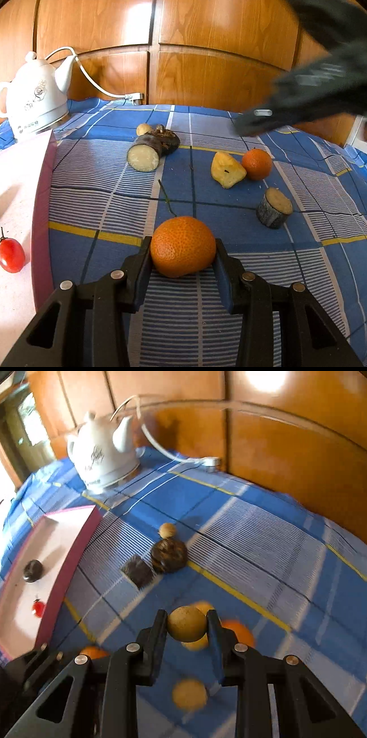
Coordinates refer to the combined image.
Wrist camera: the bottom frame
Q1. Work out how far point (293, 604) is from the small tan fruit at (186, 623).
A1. I'd say 14.6 centimetres.

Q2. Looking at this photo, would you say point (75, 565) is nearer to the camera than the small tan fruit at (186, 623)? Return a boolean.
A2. False

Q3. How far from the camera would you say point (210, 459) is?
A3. Somewhere near 33.0 centimetres.

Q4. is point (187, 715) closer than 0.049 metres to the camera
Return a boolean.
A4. False

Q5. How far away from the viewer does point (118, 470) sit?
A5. Roughly 33.3 centimetres from the viewpoint.

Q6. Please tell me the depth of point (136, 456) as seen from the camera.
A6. Point (136, 456) sits about 36.2 centimetres away.

